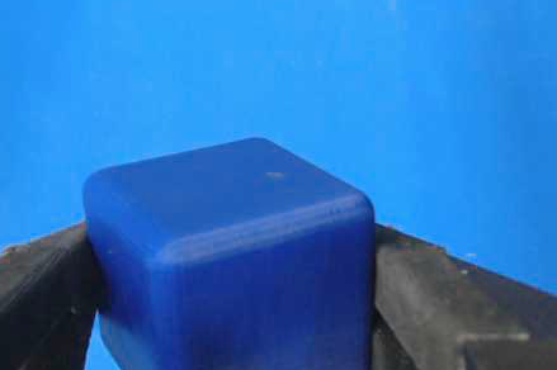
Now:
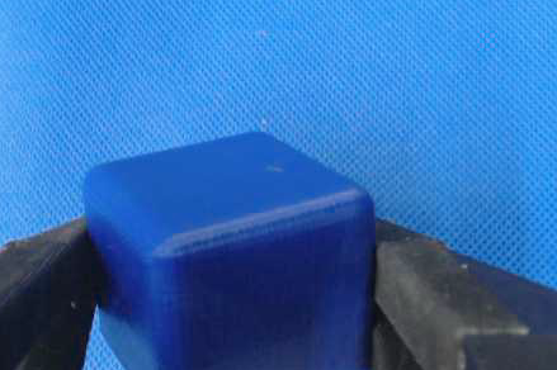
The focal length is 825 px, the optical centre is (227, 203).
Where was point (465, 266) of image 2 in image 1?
on the gripper
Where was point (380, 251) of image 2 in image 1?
on the gripper
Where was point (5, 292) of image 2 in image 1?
on the gripper
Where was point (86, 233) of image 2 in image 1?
on the gripper
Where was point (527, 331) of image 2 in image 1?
on the gripper
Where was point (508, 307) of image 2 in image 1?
on the gripper
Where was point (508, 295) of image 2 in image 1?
on the gripper
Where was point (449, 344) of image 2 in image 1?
on the gripper
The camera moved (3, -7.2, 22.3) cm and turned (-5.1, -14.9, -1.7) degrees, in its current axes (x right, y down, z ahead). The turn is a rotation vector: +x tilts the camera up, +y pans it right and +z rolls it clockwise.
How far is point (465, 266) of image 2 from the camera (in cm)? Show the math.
Match in image 1: it moves with the camera, so can't triangulate
Estimated depth ~ 11.9 cm
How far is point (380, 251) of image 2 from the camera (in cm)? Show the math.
Match in image 1: it moves with the camera, so can't triangulate
Estimated depth ~ 12.7 cm
